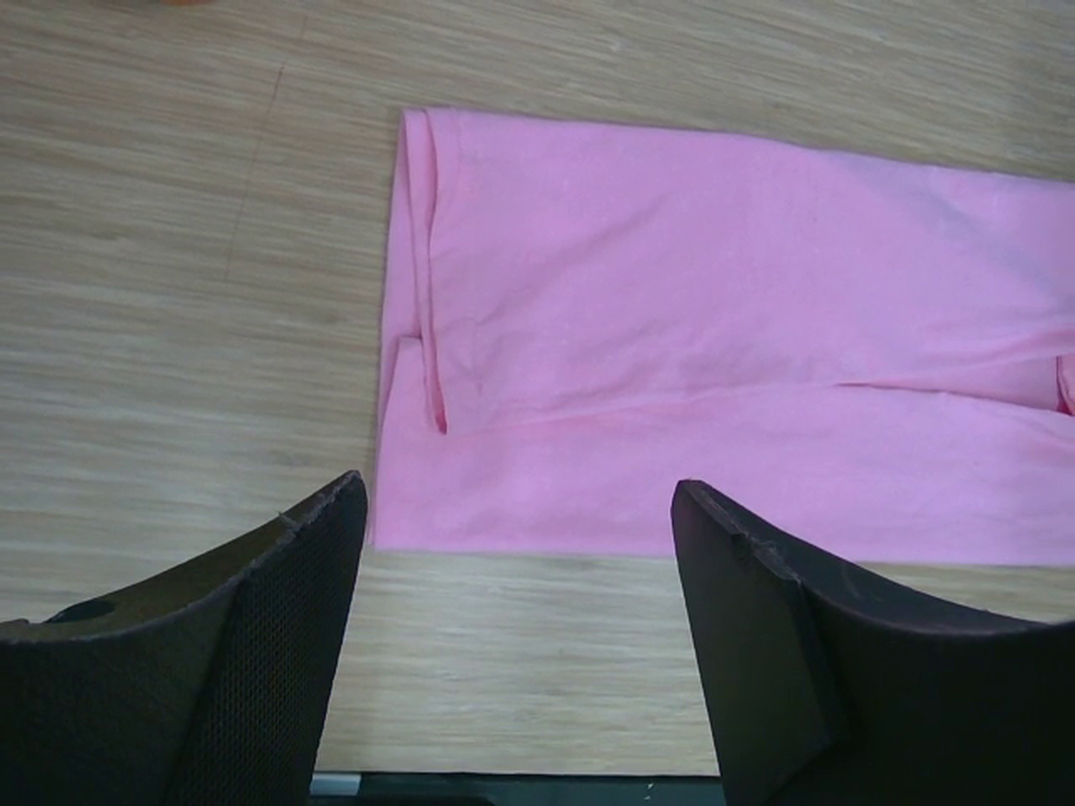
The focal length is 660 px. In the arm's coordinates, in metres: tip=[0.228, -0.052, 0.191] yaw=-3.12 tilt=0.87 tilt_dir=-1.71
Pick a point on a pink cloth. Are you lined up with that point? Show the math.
Pink cloth: pixel (629, 311)
Going straight down, the gripper lands at: (459, 436)
Gap right in the image ≈ 0.087 m
Gap up in the image ≈ 0.062 m
Image right, in the arm's axes = (cos(yaw), sin(yaw)) = (cos(-3.12), sin(-3.12)) = (-1.000, -0.022)
Image up, in the arm's axes = (-sin(yaw), cos(yaw)) = (0.022, -1.000)
Move = gap right · image right + gap up · image up = 0.087 · (-1.000, -0.022) + 0.062 · (0.022, -1.000) = (-0.086, -0.064) m
Goal = tip + move = (0.228, -0.052) + (-0.086, -0.064) = (0.142, -0.116) m
Distance to move = √((-0.086)² + (-0.064)²) = 0.107 m
Lined up (within 0.02 m)? 0.107 ≥ 0.02, so no
